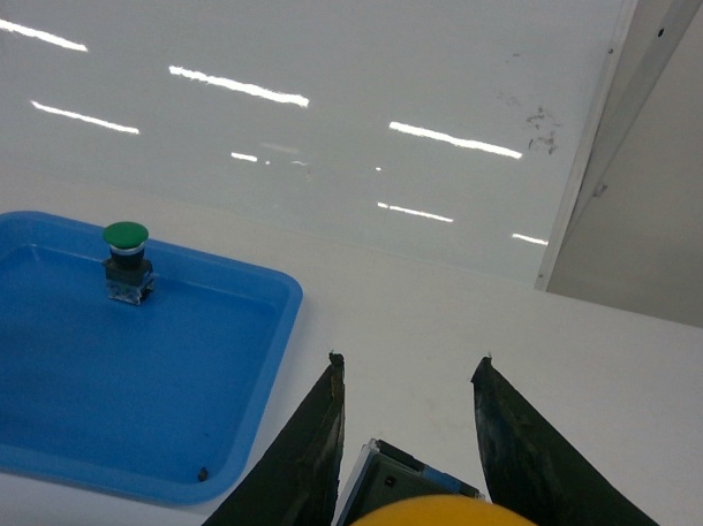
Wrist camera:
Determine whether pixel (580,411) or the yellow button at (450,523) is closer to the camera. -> yellow button at (450,523)
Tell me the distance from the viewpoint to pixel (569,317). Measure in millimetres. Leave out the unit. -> 617
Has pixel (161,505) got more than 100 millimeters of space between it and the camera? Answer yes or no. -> yes
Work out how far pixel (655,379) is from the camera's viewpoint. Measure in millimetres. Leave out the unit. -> 548
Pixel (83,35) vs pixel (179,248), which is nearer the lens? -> pixel (179,248)
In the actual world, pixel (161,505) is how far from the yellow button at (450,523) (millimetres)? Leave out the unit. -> 318
